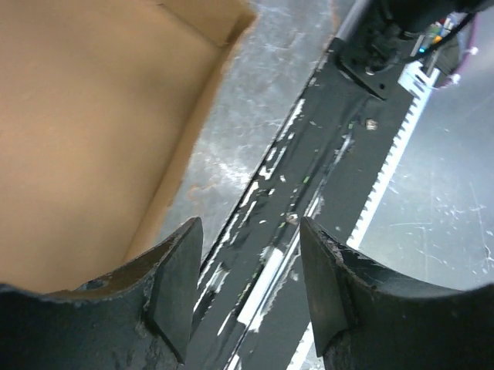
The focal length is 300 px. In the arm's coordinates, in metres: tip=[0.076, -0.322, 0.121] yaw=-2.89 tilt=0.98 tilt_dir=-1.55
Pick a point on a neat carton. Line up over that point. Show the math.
Neat carton: at (110, 81)
Spot straight below the gripper: (206, 215)
Error right in the image ≈ -0.076 m
Error up in the image ≈ 0.103 m
Image right, in the arm's axes = (cos(yaw), sin(yaw)) = (cos(-2.89), sin(-2.89)) = (-0.969, -0.249)
Image up, in the arm's axes = (-sin(yaw), cos(yaw)) = (0.249, -0.969)
Move = error right · image right + error up · image up = -0.076 · (-0.969, -0.249) + 0.103 · (0.249, -0.969) = (0.099, -0.081) m
Goal = tip + move = (0.076, -0.322) + (0.099, -0.081) = (0.175, -0.403) m
Distance to move = √(0.099² + (-0.081)²) = 0.128 m
Lined up before moving (within 0.02 m)? 0.128 ≥ 0.02, so no
